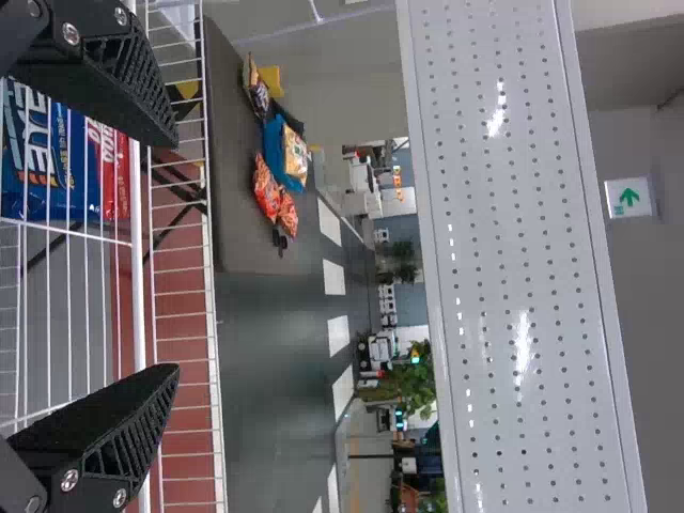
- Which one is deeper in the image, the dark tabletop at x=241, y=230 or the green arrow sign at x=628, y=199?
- The green arrow sign.
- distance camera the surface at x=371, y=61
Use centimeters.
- 171.2 cm.
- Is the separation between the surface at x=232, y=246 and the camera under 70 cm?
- No.
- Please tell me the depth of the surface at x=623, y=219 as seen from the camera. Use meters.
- 2.306 m.
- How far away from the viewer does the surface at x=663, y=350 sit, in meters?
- 2.160 m.
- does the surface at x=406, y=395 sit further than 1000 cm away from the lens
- No.
